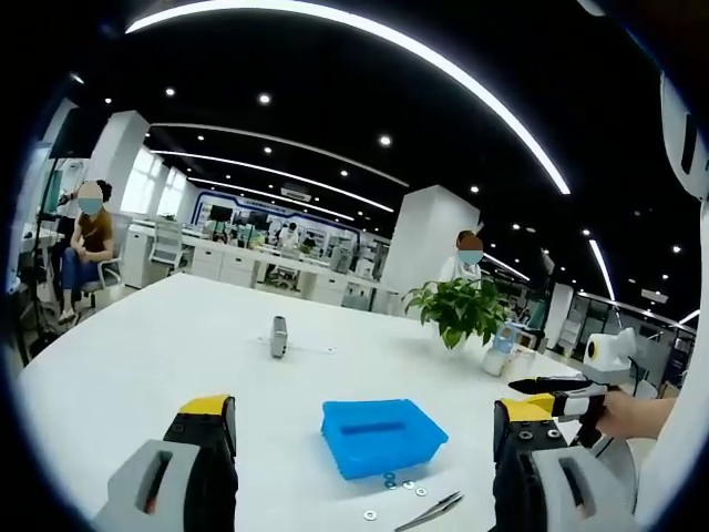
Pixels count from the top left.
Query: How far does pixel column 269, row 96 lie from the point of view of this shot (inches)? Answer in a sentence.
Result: It's about 76.8 inches away.
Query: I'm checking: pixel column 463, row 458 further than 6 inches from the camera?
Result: yes
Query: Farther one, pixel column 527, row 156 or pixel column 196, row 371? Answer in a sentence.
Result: Pixel column 527, row 156 is the more distant one.
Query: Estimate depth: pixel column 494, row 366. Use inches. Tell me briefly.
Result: Depth: 28.9 inches.
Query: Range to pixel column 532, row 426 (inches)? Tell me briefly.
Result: Maybe 2.6 inches.
